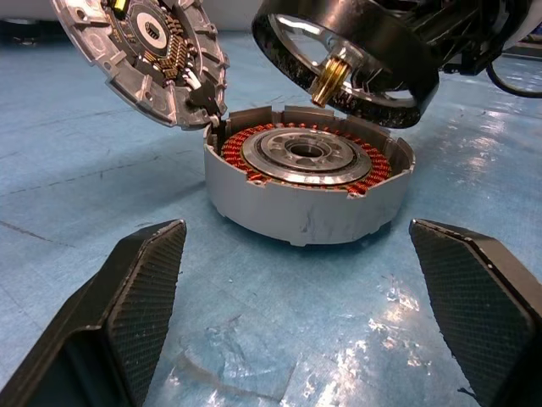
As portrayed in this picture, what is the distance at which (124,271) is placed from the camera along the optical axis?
0.226 feet

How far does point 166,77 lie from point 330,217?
0.311 ft

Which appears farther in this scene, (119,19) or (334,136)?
(334,136)

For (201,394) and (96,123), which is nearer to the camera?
(201,394)

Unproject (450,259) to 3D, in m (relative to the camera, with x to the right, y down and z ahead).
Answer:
(0.043, 0.013, 0.079)

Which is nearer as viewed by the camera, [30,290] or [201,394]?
[201,394]

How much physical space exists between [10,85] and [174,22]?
231mm

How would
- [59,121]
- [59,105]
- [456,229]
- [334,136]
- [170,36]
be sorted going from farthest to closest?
[59,105]
[59,121]
[334,136]
[170,36]
[456,229]

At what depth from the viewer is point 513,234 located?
0.542 ft

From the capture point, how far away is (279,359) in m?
0.099

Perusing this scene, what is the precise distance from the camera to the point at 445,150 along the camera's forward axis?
0.827ft

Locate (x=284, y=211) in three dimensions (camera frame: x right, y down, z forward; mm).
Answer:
(5, 2, 123)

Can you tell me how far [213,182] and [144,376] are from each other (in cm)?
8.2

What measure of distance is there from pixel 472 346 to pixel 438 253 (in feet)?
0.072

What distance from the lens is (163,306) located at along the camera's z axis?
8.9cm

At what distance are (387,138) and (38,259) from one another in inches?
6.34

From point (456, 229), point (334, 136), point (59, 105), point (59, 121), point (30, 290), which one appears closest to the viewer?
point (456, 229)

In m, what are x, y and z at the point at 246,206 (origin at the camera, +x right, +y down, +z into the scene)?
(-0.009, 0.001, 0.129)

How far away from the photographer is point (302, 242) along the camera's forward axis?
0.129 meters

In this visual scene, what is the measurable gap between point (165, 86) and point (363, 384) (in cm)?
13.7

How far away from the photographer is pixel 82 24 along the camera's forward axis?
11.2 cm

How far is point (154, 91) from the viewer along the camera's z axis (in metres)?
0.138

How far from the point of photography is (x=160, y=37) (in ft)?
0.482
